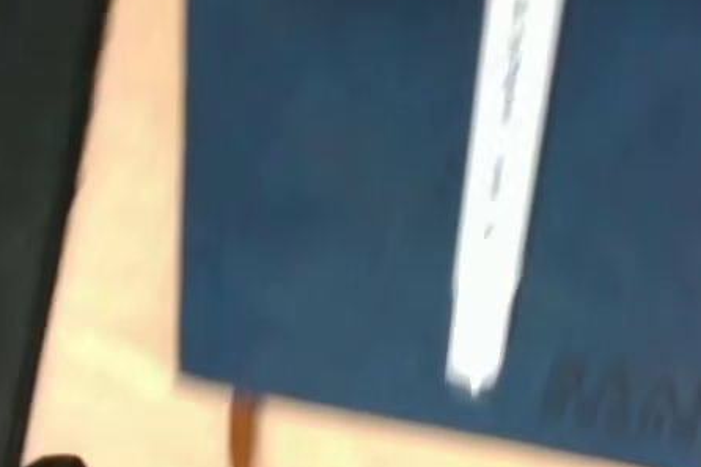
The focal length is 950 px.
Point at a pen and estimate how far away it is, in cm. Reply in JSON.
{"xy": [508, 137], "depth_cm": 22.4}
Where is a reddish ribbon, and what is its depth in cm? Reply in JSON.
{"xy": [241, 455], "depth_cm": 28.6}
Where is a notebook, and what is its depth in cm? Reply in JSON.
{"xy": [321, 181], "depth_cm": 23.5}
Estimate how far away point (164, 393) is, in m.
0.281
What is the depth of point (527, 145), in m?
0.224
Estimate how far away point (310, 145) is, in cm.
23.2
